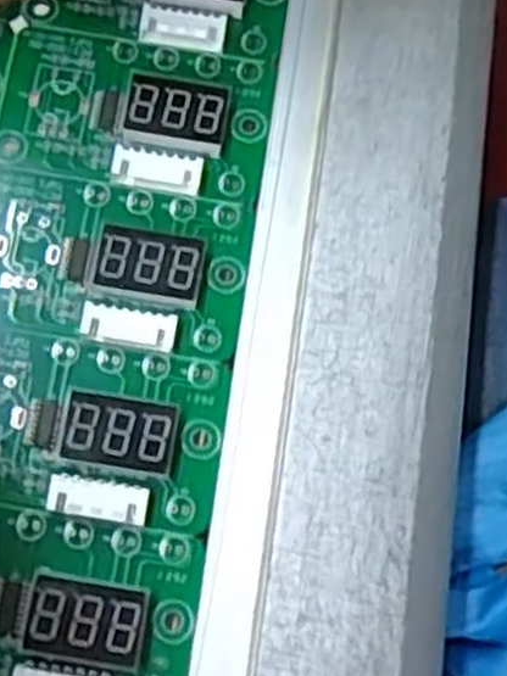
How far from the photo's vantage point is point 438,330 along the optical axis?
0.687 feet

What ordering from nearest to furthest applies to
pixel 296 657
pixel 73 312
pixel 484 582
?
pixel 296 657, pixel 73 312, pixel 484 582

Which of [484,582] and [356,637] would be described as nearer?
[356,637]

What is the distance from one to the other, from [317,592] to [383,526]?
0.72 inches

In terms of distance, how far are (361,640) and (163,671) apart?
0.131ft

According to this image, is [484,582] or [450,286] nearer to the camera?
[450,286]

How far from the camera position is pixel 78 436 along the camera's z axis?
7.88 inches

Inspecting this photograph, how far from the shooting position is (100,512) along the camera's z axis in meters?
0.198

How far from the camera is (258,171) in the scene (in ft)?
0.734

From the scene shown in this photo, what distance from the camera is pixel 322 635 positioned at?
0.193m

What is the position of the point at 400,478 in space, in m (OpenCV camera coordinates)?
(0.029, 0.028, 0.201)

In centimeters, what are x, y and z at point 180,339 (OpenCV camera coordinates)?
(-1.6, 0.0, 21.3)

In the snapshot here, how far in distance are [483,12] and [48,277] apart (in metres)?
0.119

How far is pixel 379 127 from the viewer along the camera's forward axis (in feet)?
0.713

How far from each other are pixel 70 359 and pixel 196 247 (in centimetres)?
3.7

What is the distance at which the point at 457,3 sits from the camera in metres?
0.228

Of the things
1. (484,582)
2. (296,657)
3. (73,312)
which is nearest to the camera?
(296,657)

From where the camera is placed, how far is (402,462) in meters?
0.202

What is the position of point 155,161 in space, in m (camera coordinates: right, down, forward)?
(-0.022, -0.040, 0.217)

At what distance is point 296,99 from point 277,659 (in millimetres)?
120

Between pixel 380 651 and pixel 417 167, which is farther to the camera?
pixel 417 167

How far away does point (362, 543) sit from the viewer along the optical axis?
7.77 inches

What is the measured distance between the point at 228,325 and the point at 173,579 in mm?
54
